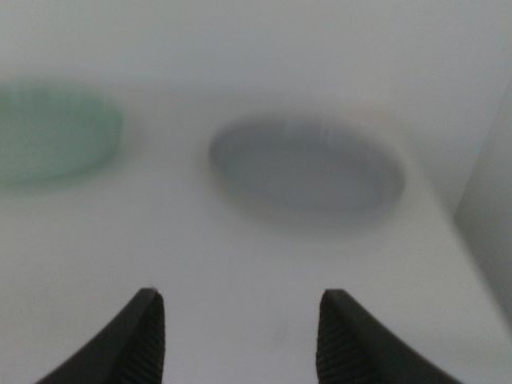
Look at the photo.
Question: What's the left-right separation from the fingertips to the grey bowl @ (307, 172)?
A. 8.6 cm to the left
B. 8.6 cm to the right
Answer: B

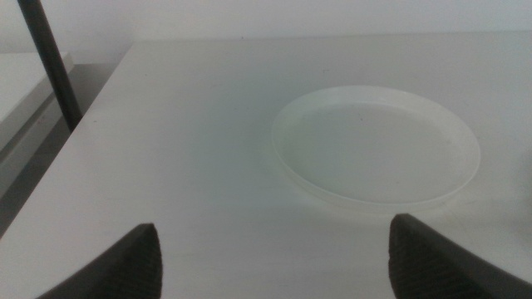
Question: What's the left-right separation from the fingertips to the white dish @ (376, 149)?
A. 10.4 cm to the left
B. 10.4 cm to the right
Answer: B

